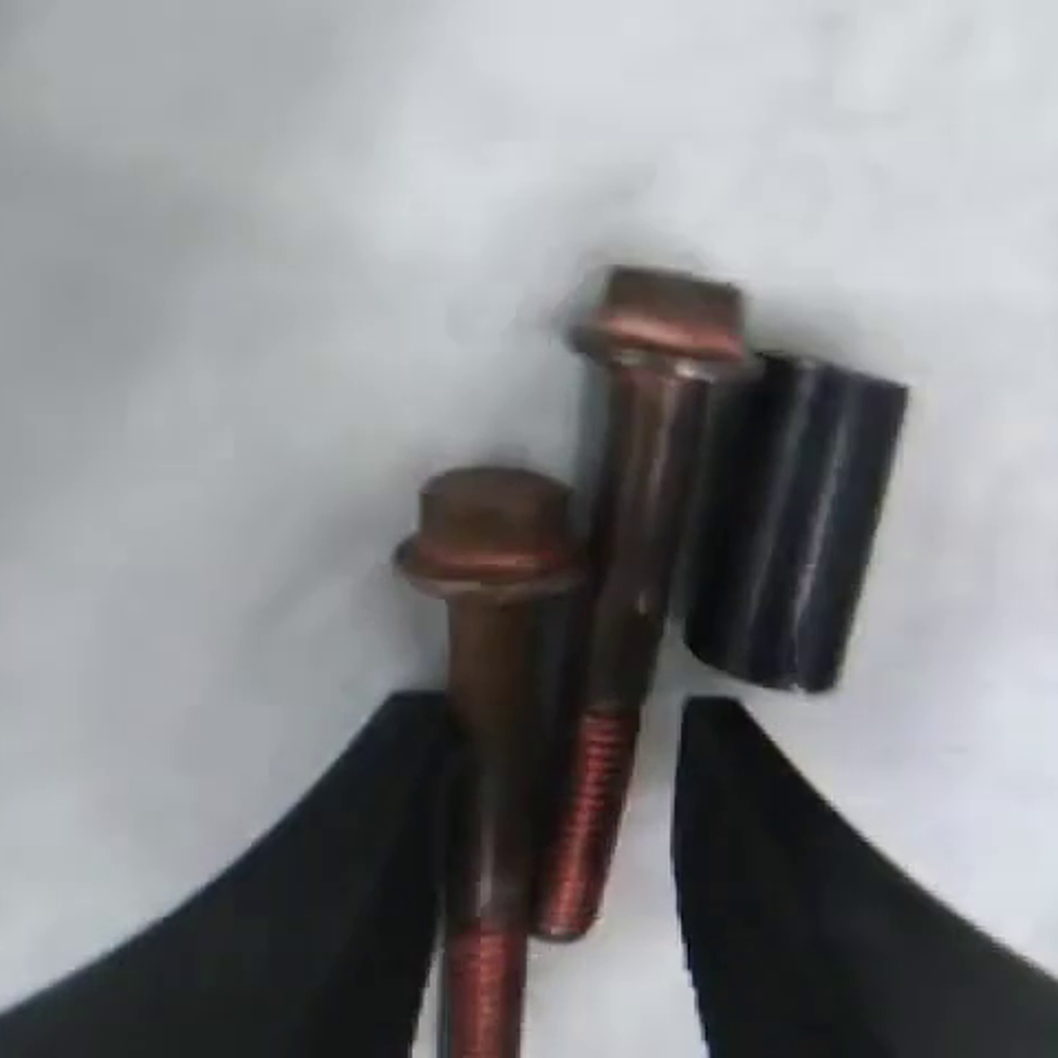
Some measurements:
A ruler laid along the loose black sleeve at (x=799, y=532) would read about 1.3 inches.
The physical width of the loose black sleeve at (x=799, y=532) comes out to 0.6 inches.
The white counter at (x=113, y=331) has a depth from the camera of 3.8 inches.
